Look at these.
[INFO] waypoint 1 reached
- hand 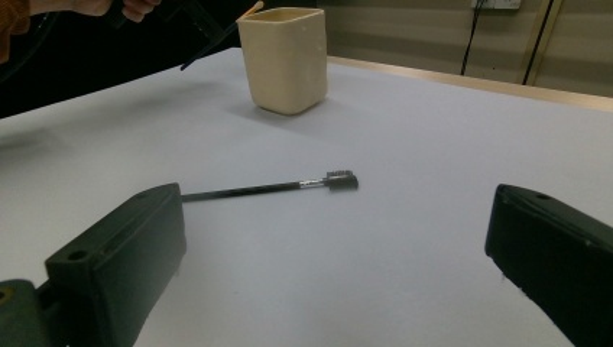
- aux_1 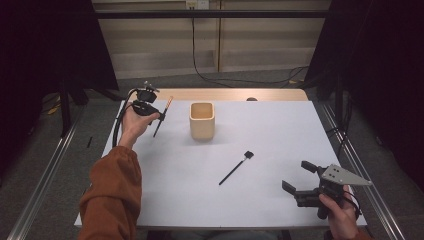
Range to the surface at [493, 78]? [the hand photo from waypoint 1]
Around 1334 mm.

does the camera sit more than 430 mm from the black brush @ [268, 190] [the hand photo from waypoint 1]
No.

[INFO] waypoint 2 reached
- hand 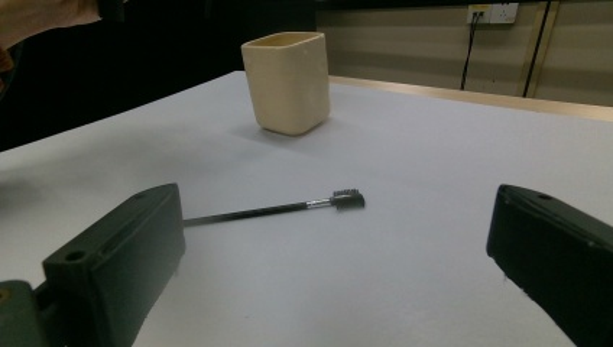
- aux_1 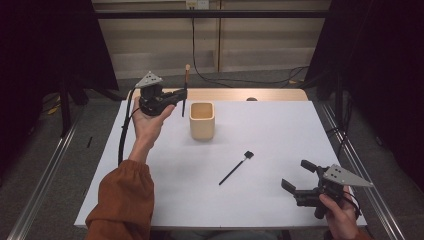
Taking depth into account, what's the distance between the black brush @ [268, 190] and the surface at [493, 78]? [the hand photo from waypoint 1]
Around 1413 mm.

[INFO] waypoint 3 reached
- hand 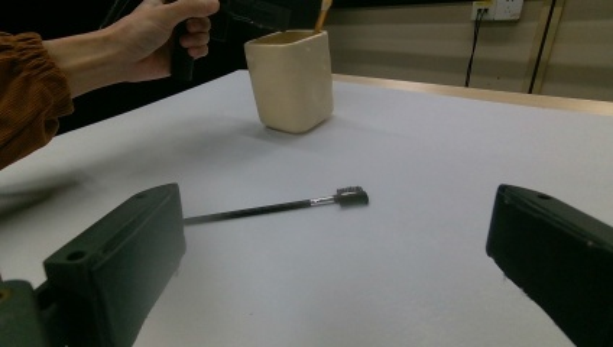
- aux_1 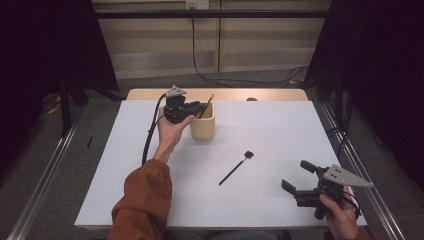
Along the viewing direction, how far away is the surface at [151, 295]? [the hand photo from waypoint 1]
Around 73 mm.

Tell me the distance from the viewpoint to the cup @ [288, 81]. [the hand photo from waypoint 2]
Around 355 mm.

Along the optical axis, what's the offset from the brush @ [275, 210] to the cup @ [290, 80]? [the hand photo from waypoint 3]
Around 78 mm.

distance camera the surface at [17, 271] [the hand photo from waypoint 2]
Around 250 mm.

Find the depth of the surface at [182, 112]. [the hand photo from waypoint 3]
Around 535 mm.

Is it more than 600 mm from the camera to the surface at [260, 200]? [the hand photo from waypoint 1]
No.

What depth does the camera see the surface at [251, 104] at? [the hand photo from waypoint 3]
Around 517 mm.

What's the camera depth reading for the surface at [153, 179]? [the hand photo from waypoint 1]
Around 303 mm.

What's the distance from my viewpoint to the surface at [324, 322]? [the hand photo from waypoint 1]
Around 174 mm.

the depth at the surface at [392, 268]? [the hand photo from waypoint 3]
Around 208 mm.

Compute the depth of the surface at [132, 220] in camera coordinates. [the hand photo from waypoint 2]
Around 67 mm.

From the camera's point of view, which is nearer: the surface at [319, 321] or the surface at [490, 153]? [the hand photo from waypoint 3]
The surface at [319, 321].

